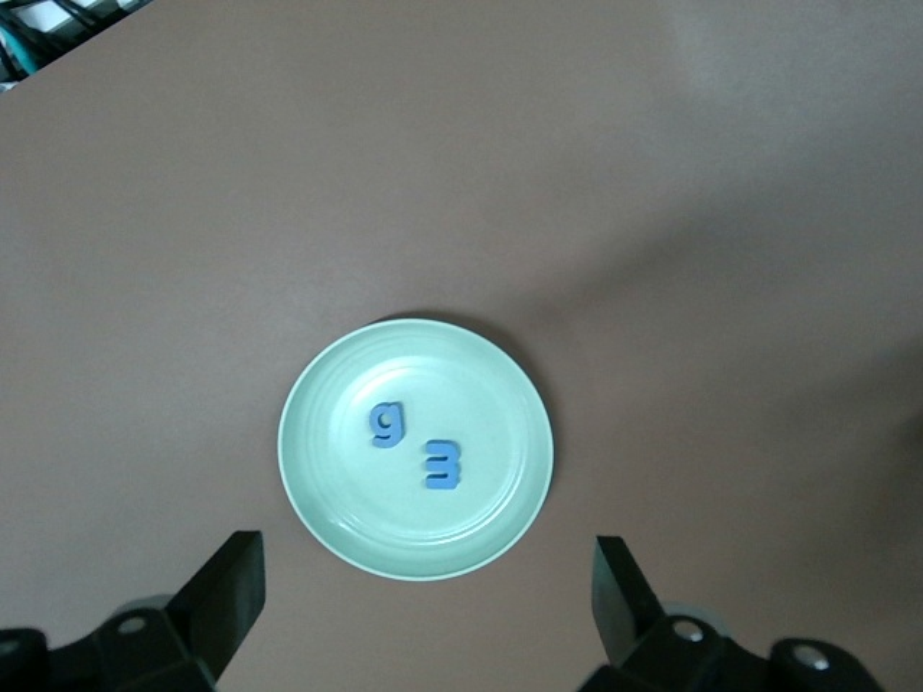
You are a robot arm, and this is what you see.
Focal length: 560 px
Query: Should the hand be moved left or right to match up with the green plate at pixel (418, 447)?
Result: left
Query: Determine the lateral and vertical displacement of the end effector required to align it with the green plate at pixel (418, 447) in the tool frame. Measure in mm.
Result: left 26 mm, down 34 mm
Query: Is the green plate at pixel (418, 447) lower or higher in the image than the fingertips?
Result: higher
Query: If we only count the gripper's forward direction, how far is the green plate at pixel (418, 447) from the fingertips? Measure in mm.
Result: 261 mm
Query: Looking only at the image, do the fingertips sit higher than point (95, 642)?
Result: yes
